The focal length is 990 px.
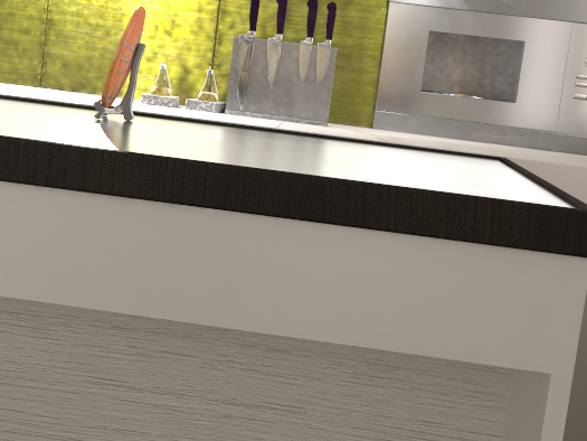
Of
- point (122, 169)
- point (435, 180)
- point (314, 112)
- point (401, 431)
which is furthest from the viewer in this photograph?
point (314, 112)

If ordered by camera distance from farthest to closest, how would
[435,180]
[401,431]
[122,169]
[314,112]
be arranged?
[314,112]
[401,431]
[435,180]
[122,169]

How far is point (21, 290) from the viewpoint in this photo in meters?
1.20

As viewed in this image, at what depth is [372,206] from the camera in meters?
1.16

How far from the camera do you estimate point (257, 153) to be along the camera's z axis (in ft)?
4.52

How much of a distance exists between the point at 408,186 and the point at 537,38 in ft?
5.99

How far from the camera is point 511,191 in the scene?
4.24ft

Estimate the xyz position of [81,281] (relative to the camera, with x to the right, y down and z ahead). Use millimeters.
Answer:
(-257, 74, 1194)

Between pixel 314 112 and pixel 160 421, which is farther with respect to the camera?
pixel 314 112

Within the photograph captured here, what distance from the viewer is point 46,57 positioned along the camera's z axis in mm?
2968

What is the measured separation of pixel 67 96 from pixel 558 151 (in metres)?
1.42

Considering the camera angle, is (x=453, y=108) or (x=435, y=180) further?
(x=453, y=108)

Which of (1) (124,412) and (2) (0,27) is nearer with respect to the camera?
(1) (124,412)

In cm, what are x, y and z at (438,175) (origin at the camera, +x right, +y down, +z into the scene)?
(20, -6, 139)

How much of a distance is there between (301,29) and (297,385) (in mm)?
1703

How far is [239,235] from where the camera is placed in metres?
1.18

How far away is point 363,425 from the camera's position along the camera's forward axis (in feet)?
4.66

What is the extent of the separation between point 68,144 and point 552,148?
2.04 m

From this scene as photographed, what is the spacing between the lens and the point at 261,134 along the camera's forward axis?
1.70 m

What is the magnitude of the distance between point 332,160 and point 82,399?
1.63 feet

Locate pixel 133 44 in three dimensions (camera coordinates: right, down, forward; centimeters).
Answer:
(-26, -29, 160)

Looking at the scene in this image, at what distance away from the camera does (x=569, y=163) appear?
2504mm

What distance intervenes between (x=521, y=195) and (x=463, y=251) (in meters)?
0.15
